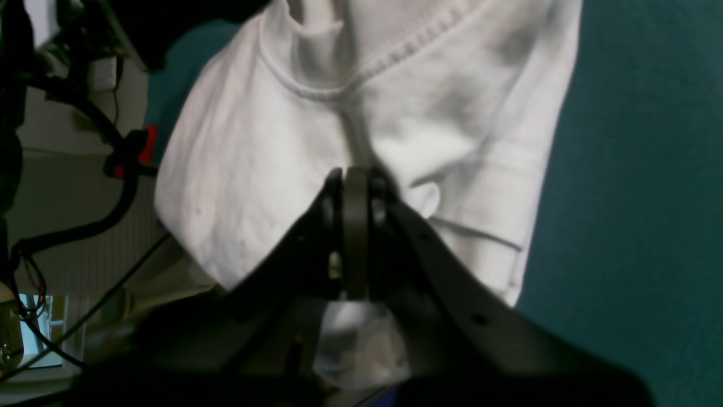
- What's the distance from my viewpoint to the whole table seen at (649,170)?
- about 10.6 cm
- What's the distance from my viewpoint to point (711,385)?
- about 9.3 cm
- What's the distance from my viewpoint to point (682,217)?
- about 10.0 cm
- What's the distance from my viewpoint to point (708,89)?
- about 9.8 cm
- What's the distance from my viewpoint to point (674,158)?
- about 10.2 cm
- What's the distance from my viewpoint to point (571,204)?
- about 12.0 cm
